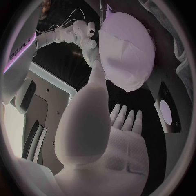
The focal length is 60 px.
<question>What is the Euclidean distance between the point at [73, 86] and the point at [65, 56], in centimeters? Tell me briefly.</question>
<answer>Straight-line distance, the point at [73, 86] to the point at [65, 56]: 75.5 centimeters.</answer>
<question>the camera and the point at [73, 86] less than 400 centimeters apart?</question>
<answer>yep</answer>
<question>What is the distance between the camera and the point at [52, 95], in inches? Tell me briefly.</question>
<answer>From where the picture was taken, the point at [52, 95] is about 42.2 inches away.</answer>
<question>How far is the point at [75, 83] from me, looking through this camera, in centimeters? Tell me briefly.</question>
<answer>The camera is separated from the point at [75, 83] by 143.5 centimeters.</answer>
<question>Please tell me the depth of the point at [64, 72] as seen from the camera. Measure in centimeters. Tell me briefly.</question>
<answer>The depth of the point at [64, 72] is 115.2 centimeters.</answer>
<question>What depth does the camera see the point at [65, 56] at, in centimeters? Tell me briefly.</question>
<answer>From where the picture was taken, the point at [65, 56] is about 89.3 centimeters away.</answer>
